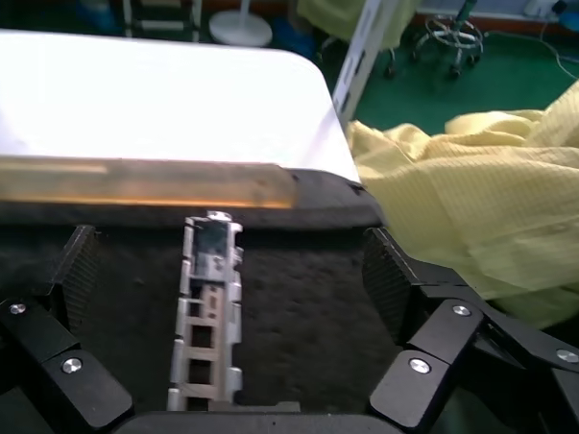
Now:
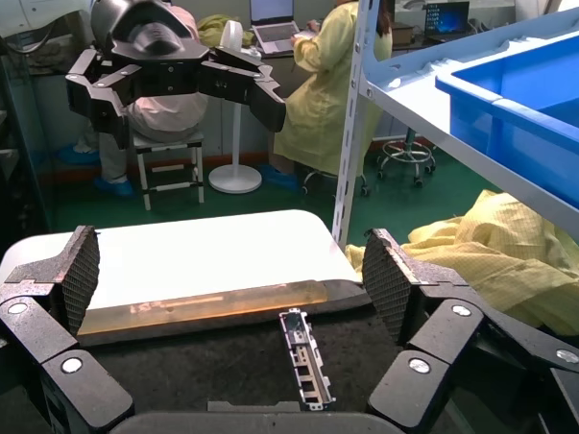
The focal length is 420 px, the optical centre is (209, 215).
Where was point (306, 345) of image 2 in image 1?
[224, 286]
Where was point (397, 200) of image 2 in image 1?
[424, 90]
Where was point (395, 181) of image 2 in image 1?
[426, 68]
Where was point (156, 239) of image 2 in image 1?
[39, 55]
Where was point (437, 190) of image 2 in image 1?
[474, 86]
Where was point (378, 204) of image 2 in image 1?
[401, 90]
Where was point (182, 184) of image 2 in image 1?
[174, 25]
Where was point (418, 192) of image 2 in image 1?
[451, 85]
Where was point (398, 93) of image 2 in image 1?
out of view
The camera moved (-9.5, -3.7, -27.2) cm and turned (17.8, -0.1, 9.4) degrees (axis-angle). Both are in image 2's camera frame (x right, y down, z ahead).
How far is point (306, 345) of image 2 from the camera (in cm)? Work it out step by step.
In image 1: (224, 286)
Lens distortion: small
Without the rotation = (224, 286) rotated by (-17.8, 0.1, -9.4) degrees = (251, 428)
Disparity in y = 428 - 345 = 83 px
Pixels from centre = 428 - 215 = 213 px
Depth = (focal length * move down - pixels from centre * move ahead) / disparity = (420 * (-3.7) - 213 * (-27.2)) / 83 = (-1554 - (-5793.6)) / 83 = 4239.6 / 83 = 51.1 cm
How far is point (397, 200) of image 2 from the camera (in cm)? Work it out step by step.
In image 1: (424, 90)
Lens distortion: small
Without the rotation = (424, 90) rotated by (-17.8, 0.1, -9.4) degrees = (402, 192)
Disparity in y = 192 - 200 = -8 px, too small to triangulate
Depth by eye ~ 244.8 cm
